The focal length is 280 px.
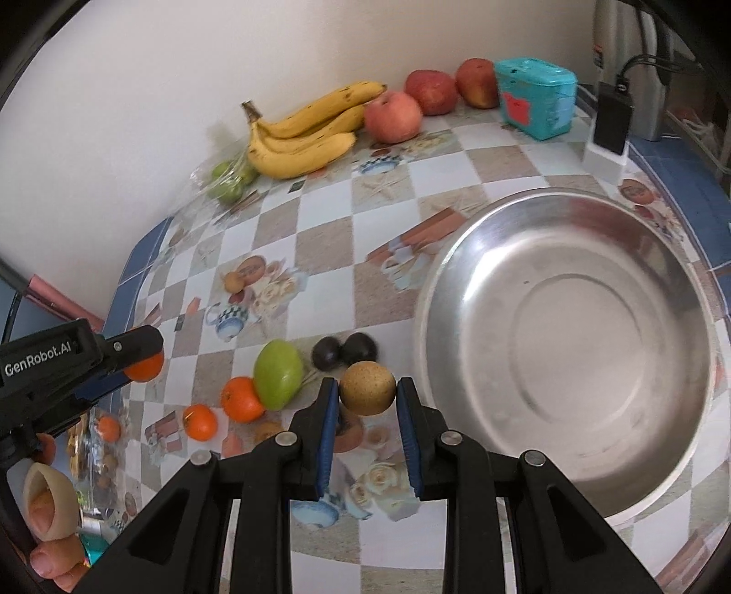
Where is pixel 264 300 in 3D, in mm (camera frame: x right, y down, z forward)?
(-101, -14, 272)

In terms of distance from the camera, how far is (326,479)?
0.235ft

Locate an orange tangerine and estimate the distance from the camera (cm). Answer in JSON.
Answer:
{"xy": [241, 399], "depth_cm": 19.6}

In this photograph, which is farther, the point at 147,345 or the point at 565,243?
the point at 565,243

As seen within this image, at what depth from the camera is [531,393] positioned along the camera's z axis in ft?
0.499

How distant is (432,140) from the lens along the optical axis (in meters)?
0.281

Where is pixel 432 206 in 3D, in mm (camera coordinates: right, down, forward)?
(63, -99, 240)

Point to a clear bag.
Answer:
(226,181)

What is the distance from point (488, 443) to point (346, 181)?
29.5 cm

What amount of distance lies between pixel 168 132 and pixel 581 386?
0.698 metres

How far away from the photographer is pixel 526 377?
157 millimetres

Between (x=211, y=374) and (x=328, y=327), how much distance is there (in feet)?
0.481

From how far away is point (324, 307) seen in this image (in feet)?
0.785

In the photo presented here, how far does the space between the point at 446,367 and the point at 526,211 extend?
13.2 centimetres

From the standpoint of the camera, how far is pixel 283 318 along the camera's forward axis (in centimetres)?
25.2

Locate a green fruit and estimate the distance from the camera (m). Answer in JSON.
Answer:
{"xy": [277, 380], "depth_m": 0.192}

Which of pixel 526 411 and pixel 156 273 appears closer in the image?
pixel 526 411

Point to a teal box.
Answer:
[534,98]

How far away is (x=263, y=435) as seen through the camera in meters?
0.185

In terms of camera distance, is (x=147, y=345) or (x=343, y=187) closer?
(x=147, y=345)

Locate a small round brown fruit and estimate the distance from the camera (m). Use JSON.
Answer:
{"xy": [366, 388], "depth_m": 0.114}

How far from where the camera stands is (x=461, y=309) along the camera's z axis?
0.186 m
